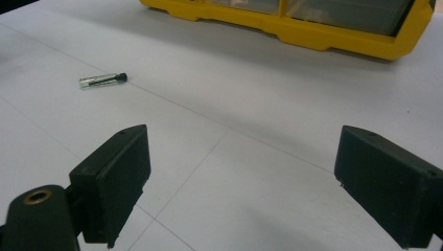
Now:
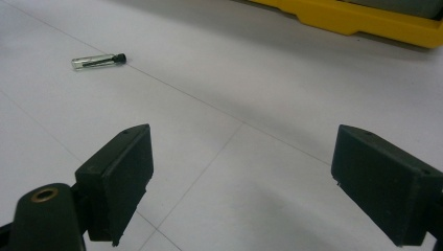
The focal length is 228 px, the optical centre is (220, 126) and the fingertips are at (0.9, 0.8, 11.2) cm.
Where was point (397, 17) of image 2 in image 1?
[361, 34]
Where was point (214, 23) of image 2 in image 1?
[205, 44]
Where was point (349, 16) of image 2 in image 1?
[321, 35]
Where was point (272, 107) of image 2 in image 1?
[255, 114]
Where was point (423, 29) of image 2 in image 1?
[383, 44]
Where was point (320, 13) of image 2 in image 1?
[296, 33]
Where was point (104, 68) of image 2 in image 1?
[108, 86]
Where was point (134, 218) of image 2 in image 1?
[130, 219]
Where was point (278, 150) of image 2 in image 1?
[262, 151]
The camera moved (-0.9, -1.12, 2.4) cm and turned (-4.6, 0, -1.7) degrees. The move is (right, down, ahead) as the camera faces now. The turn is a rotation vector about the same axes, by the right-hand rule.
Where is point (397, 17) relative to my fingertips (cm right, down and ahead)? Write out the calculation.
Same point in image 1: (361, 34)
Lens distortion: small
Without the rotation = (361, 34) rotated by (4.6, 0, 1.7) degrees = (369, 16)
Shift in x = 369 - 397 = -28 px
Pixels from centre = 369 - 220 = 149 px
Depth = (focal length * move right - pixels from centre * move ahead) / shift = (228 * (-0.9) - 149 * 2.4) / (-28) = (-205.2 - 357.6) / (-28) = -562.8 / (-28) = 20.1 cm
Right of the camera ≈ 15.8 cm
Down from the camera ≈ -9.7 cm
From the fingertips = (right, down, depth) - fingertips = (15.8, -9.7, 20.1) - (0.9, 0.8, 11.2) = (14.9, -10.5, 8.9) cm
Would the fingertips close on that exact spot? no
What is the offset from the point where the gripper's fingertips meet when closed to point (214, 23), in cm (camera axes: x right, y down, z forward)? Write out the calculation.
Same point in image 1: (205, 44)
Lens distortion: small
Without the rotation = (205, 44) rotated by (4.6, 0, 1.7) degrees = (207, 22)
Shift in x = 207 - 214 = -7 px, too small to triangulate
Estimated depth ≈ 26.2 cm
Right of the camera = (x - centre x) * depth / focal length = (214 - 220) * 26.2 / 228 = -0.7 cm
Down from the camera = (y - centre y) * depth / focal length = (23 - 126) * 26.2 / 228 = -11.8 cm
From the fingertips = (right, down, depth) - fingertips = (-0.7, -11.8, 26.2) - (0.9, 0.8, 11.2) = (-1.6, -12.6, 15.0) cm
Would the fingertips close on that exact spot? no
